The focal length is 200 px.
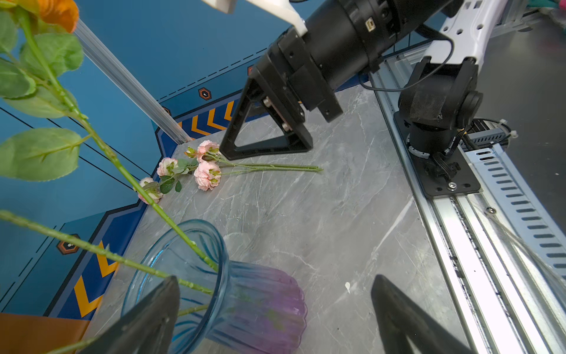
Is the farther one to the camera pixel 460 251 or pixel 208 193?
pixel 208 193

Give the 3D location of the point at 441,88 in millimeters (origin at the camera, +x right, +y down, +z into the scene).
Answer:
(214, -101, 254)

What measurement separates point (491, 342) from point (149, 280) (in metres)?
0.365

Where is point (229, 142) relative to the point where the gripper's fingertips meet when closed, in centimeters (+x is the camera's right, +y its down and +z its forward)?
(-3.9, -7.6, 7.5)

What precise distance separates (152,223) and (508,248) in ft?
2.401

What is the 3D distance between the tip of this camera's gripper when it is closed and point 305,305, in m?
0.241

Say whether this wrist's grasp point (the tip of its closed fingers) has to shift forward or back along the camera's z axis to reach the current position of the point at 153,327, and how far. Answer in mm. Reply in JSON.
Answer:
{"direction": "back", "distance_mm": 20}

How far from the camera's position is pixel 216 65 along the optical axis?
61.2 centimetres

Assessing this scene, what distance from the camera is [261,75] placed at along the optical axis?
12.1 cm

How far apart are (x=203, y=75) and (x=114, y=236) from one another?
52.6cm

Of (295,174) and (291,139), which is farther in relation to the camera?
(295,174)

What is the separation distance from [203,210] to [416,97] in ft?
1.610

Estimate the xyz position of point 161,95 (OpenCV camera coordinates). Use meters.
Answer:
(-0.410, -0.259, 0.709)

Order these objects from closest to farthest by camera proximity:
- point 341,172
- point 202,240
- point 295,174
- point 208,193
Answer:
point 202,240
point 341,172
point 295,174
point 208,193

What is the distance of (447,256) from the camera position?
27.3 cm

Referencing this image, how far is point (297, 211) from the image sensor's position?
40.4cm

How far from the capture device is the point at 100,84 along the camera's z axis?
23.92 inches

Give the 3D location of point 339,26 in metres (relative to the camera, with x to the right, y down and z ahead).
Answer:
(0.045, -0.096, 0.140)

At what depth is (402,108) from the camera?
0.296m

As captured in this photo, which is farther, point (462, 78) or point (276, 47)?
point (462, 78)

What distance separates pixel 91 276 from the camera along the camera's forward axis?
1.675 feet

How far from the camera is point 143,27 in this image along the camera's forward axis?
551mm

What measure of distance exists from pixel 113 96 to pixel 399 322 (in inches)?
33.38

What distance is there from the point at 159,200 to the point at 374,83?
0.702 metres

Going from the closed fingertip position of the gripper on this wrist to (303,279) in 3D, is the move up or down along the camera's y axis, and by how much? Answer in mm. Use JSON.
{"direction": "down", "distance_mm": 113}

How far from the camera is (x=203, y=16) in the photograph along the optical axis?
52.1 centimetres

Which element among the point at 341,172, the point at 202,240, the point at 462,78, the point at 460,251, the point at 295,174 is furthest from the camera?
the point at 295,174
